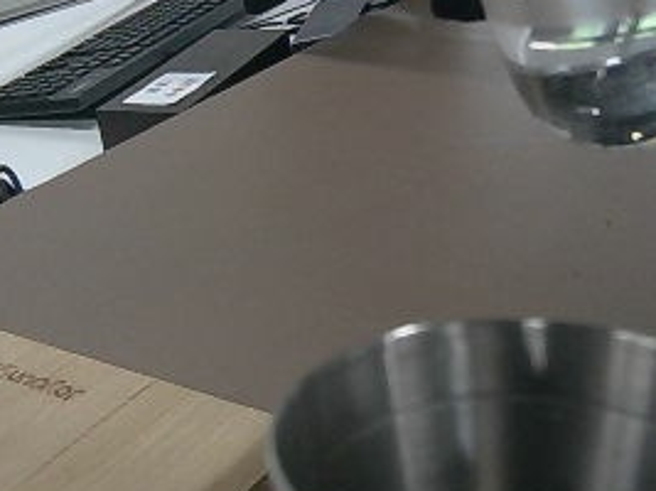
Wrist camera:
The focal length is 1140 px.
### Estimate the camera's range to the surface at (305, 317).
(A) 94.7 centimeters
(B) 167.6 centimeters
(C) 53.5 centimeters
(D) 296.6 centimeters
C

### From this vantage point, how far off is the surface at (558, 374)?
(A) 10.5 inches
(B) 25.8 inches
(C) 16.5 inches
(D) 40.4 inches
A

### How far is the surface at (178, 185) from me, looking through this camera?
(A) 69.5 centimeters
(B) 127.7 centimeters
A

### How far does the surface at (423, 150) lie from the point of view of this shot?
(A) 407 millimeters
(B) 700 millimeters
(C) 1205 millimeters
B

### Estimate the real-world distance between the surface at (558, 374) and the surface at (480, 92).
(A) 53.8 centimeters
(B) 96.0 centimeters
A

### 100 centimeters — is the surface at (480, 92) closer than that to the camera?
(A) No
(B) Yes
B

